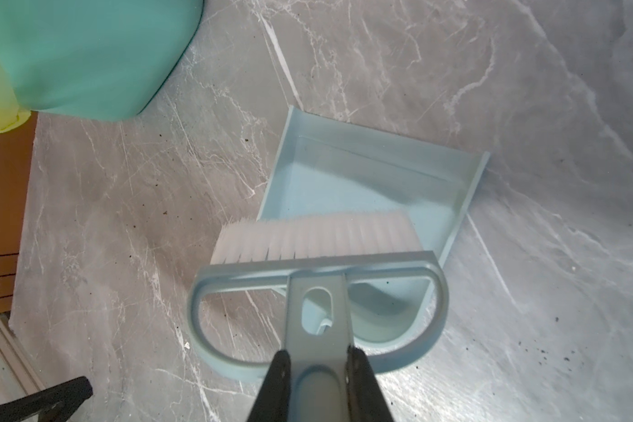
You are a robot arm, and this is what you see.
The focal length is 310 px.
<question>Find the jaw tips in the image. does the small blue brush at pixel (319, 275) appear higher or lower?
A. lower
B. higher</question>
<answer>B</answer>
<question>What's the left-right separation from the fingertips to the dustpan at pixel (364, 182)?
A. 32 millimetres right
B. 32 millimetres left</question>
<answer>A</answer>
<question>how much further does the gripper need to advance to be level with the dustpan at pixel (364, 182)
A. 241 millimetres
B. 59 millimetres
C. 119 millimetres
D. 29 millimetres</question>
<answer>C</answer>
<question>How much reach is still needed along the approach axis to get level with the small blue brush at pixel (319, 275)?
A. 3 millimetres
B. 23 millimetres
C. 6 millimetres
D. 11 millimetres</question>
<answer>B</answer>
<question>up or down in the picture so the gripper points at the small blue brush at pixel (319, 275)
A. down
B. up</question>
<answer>B</answer>
